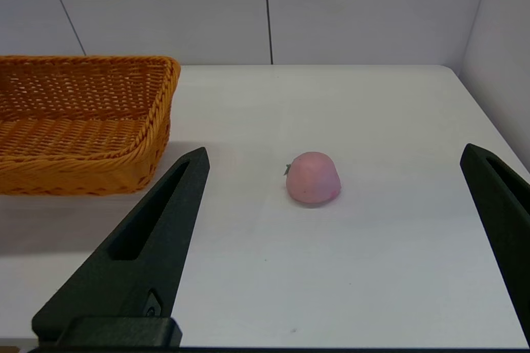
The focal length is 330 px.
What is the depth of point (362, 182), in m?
0.41
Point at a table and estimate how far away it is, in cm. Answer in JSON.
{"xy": [385, 271], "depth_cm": 31.3}
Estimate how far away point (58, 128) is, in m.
0.44
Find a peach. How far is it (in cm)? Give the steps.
Position in the image: (313, 178)
Edges: (301, 154), (321, 205)
Apparent span = sqrt((321 - 301)**2 + (205 - 154)**2) = 55 px
True span ~ 6.1 cm
Distance from the camera = focal length * true span / apparent span = 330 * 6.1 / 55 = 36.6 cm
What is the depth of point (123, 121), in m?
0.46
